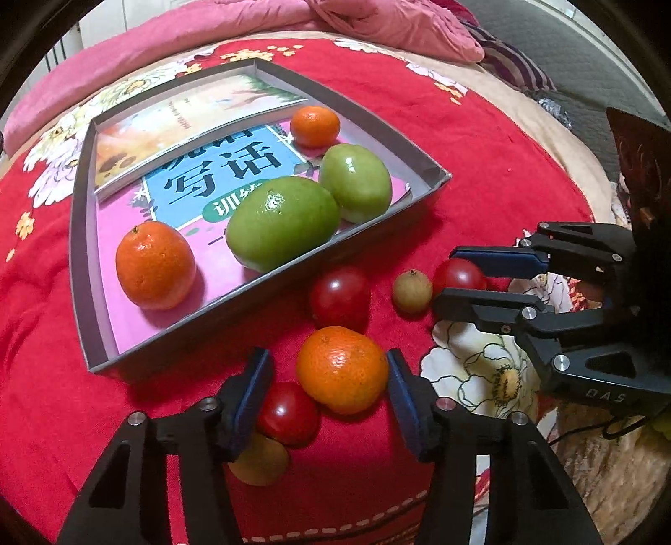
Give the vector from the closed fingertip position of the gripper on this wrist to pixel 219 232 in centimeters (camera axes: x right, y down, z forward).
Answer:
(-6.4, -6.6, 0.8)

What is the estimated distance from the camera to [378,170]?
13.0 cm

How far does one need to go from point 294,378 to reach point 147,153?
0.202 meters

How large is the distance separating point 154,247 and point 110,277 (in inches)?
2.57

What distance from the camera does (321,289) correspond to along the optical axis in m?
0.118

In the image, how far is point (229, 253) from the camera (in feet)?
0.438

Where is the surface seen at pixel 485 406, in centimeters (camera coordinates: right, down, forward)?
(9.4, 7.2, 12.4)

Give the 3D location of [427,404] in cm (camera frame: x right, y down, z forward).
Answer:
(3.3, 4.0, 7.8)

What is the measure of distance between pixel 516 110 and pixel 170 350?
727 mm

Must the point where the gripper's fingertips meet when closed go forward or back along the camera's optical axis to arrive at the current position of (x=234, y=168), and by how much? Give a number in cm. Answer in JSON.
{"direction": "forward", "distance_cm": 3.1}

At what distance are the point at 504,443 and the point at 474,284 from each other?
0.277 feet

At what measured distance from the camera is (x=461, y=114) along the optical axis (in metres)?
0.258

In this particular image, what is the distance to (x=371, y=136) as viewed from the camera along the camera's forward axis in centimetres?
18.1

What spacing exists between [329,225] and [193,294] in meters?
0.077

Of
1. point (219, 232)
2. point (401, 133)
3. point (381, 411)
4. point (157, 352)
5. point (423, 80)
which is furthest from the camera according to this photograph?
point (423, 80)

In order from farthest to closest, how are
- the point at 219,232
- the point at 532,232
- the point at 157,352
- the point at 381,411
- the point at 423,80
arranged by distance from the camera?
the point at 423,80, the point at 532,232, the point at 219,232, the point at 381,411, the point at 157,352

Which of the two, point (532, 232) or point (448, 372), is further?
point (532, 232)

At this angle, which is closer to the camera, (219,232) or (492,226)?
(219,232)

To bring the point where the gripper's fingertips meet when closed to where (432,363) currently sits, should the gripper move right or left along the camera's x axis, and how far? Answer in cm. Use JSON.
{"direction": "right", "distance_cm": 5.7}

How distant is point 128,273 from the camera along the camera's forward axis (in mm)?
87

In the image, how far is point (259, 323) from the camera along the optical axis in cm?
12.4

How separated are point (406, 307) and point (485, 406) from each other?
0.266 ft

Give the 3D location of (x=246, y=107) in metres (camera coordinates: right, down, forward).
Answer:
(-0.076, -0.163, 0.186)

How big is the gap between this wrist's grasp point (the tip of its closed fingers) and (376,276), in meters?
0.051

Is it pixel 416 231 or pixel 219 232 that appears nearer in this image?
pixel 219 232

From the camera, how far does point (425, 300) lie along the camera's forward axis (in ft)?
0.444

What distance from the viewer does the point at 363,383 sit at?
0.098m
